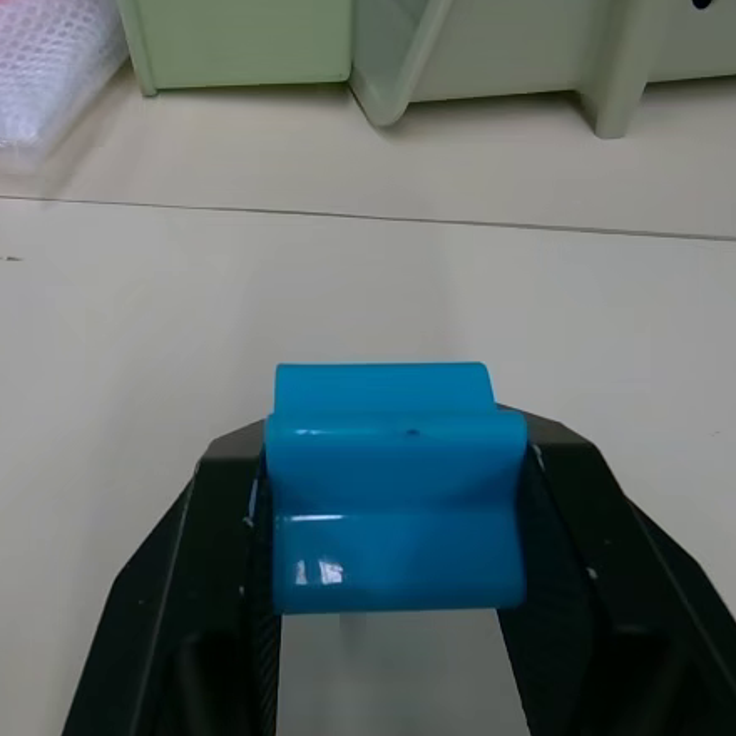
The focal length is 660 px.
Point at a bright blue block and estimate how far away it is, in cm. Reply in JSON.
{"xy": [395, 507], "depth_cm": 7.7}
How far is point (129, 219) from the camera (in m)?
0.186
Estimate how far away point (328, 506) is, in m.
0.077
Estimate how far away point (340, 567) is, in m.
0.075
